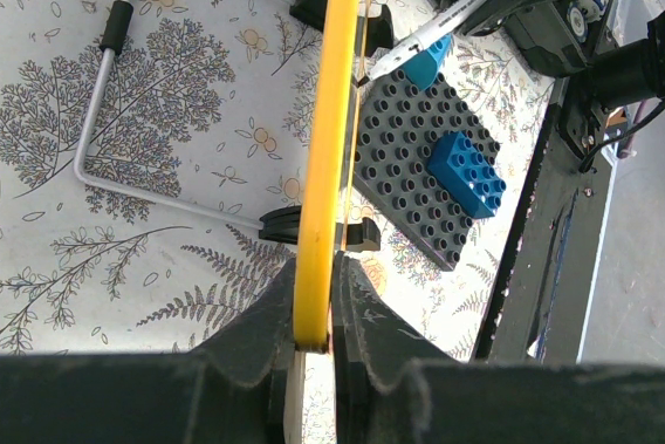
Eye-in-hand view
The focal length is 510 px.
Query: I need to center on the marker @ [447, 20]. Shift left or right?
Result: Right
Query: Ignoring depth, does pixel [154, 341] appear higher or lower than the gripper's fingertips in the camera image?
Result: Lower
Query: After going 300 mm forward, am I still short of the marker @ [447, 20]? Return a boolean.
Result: False
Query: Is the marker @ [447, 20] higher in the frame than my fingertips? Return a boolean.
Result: True
